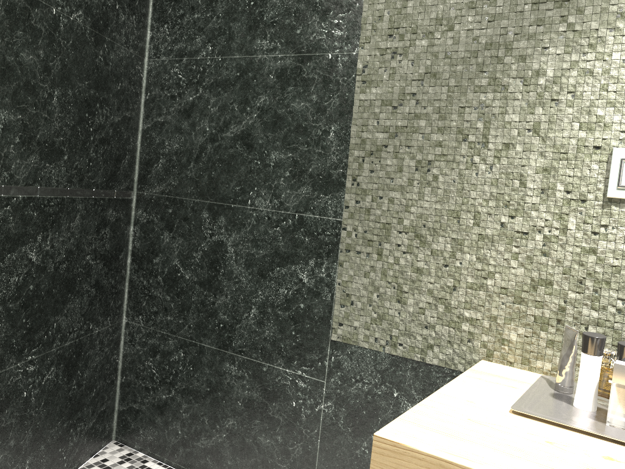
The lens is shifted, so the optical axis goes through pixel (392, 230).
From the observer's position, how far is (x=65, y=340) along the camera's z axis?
1.87m

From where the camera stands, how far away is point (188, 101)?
2.10m

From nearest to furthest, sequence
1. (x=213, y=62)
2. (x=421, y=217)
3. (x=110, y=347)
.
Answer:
1. (x=421, y=217)
2. (x=213, y=62)
3. (x=110, y=347)

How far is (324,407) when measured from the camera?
70.8 inches

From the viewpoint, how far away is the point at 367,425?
1.72m

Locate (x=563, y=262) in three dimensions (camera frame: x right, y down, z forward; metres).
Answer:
(0.46, 0.09, 1.44)

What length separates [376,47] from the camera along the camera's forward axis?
5.61ft

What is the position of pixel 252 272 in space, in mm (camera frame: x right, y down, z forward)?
(-509, 154, 1947)

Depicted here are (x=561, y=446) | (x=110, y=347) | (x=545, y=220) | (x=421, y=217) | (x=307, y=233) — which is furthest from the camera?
(x=110, y=347)

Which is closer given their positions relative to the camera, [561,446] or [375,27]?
[561,446]

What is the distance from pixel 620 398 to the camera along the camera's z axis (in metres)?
11.7

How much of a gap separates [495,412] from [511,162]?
70cm

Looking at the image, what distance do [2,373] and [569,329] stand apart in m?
1.63

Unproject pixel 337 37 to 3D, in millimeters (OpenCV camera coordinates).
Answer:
(-182, -644, 1780)

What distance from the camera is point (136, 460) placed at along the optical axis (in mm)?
2157

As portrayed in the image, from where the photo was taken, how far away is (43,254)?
171cm

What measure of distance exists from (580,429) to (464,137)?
852 millimetres

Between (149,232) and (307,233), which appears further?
(149,232)

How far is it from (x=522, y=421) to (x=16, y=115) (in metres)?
1.58

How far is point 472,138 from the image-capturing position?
61.4 inches

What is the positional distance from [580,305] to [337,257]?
78 cm

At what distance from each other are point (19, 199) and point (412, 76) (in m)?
1.23

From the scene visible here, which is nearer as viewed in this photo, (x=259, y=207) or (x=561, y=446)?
(x=561, y=446)
